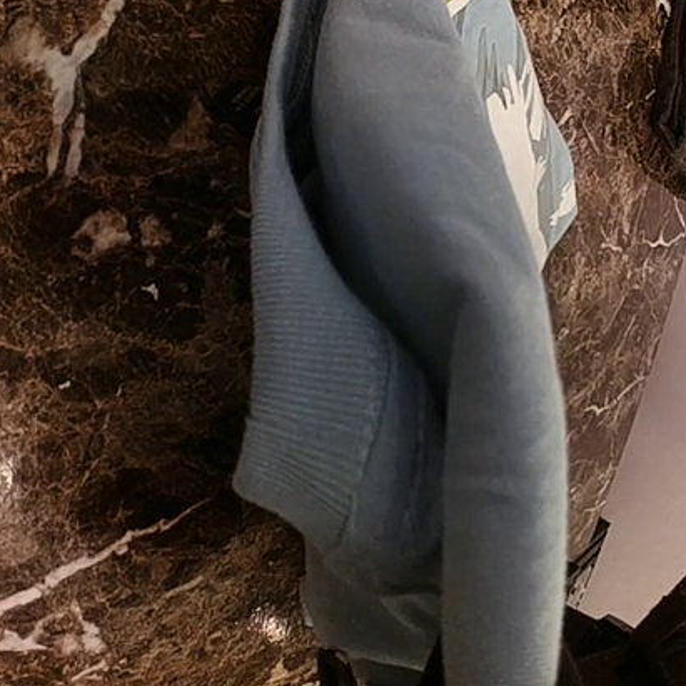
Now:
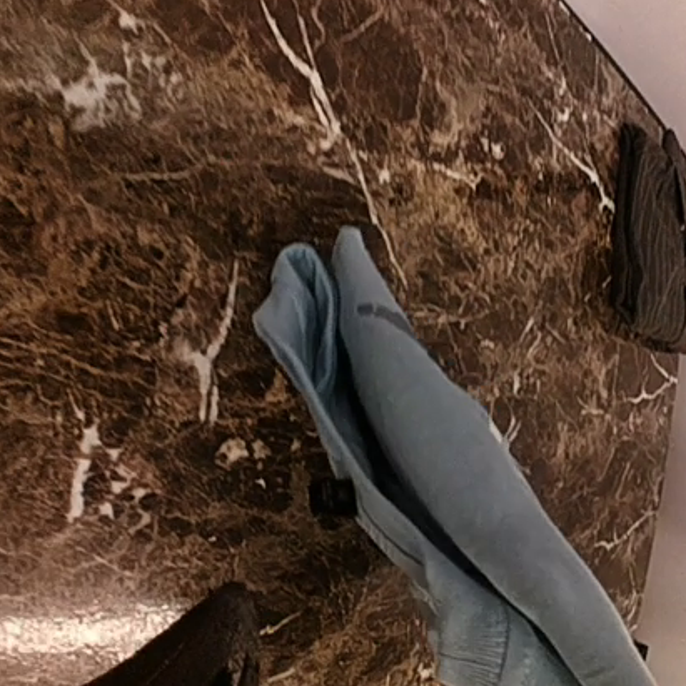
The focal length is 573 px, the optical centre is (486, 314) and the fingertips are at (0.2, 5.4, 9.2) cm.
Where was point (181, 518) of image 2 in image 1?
[9, 350]
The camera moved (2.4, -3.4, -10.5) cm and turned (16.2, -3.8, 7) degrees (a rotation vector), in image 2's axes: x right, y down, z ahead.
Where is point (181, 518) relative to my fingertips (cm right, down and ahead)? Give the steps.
Same point in image 1: (9, 350)
Lens distortion: too large to triangulate
Depth ≈ 20.9 cm
Right of the camera ≈ -12.9 cm
Down from the camera ≈ 8.7 cm
From the fingertips = (right, down, depth) - fingertips = (-12.9, 8.7, 20.9) - (0.2, 5.4, 9.2) = (-13.1, 3.3, 11.7) cm
Would closing now pinch that exact spot? no
